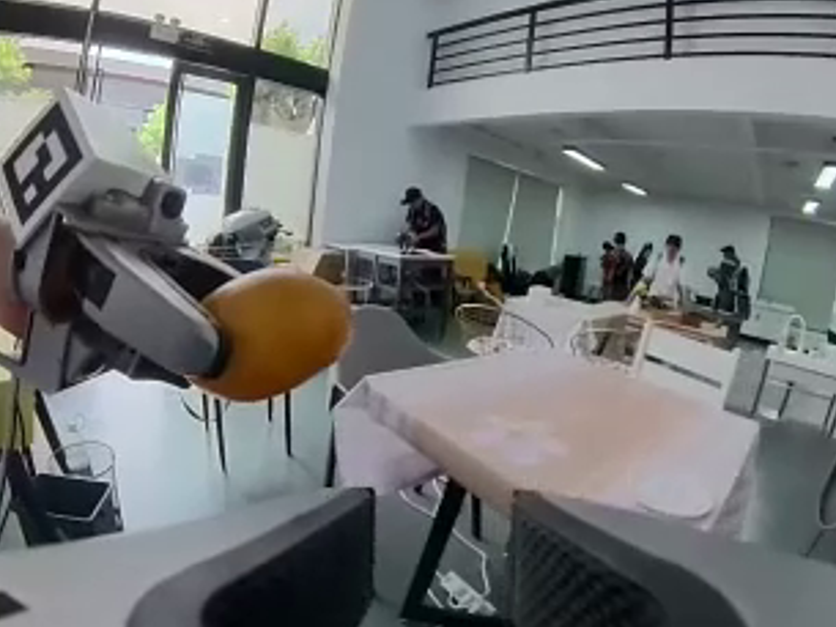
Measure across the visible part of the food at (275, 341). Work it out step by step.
Real span ~ 6.4 cm
Edge pixels: (275, 266), (275, 395)
Span in the image = 395 - 266 = 129 px
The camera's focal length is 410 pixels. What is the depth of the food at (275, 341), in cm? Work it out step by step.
Distance from the camera = focal length * real span / span in the image = 410 * 6.4 / 129 = 20.3 cm
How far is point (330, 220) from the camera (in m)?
4.80
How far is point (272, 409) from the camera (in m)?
2.14
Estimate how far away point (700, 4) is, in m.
2.96
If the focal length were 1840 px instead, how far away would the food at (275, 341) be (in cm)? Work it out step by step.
Distance from the camera = focal length * real span / span in the image = 1840 * 6.4 / 129 = 91.3 cm
